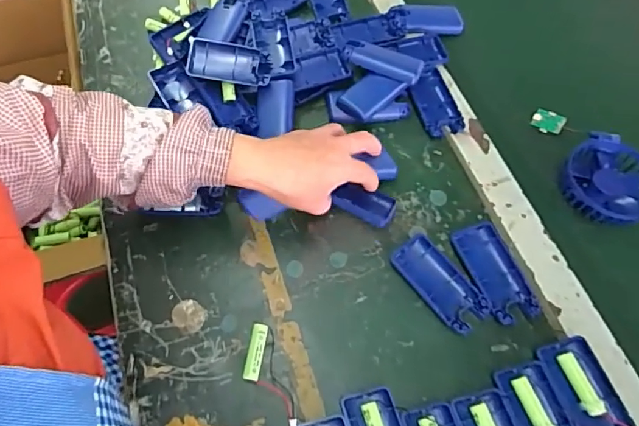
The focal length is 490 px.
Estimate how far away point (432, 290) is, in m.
0.453
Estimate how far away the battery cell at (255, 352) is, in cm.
44.0
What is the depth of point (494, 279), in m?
0.455
